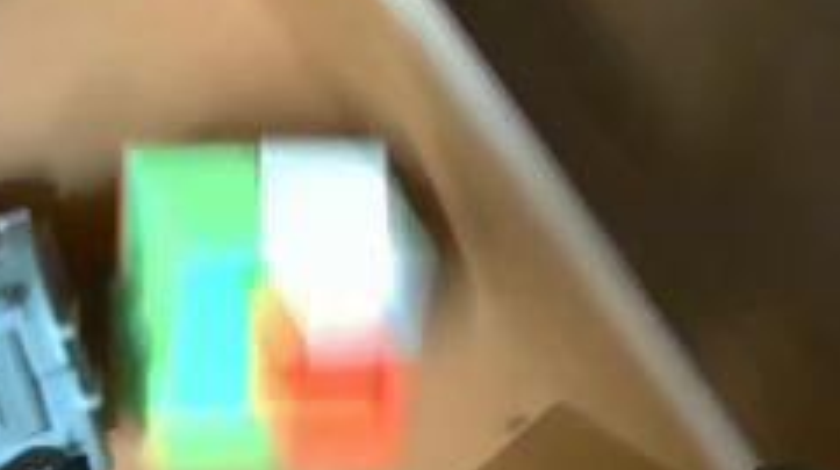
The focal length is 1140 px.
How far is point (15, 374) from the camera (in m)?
0.19
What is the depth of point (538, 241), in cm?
19.6
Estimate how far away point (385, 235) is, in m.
0.21
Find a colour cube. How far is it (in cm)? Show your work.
Pixel: (277, 262)
Endpoints: (269, 140), (287, 467)
Size in pixels = √((287 − 269)² + (467 − 140)²) = 327 px
Actual size ≈ 6.2 cm
Distance from the camera = focal length × actual size ÷ size in pixels = 1140 × 6.2 ÷ 327 = 21.6 cm
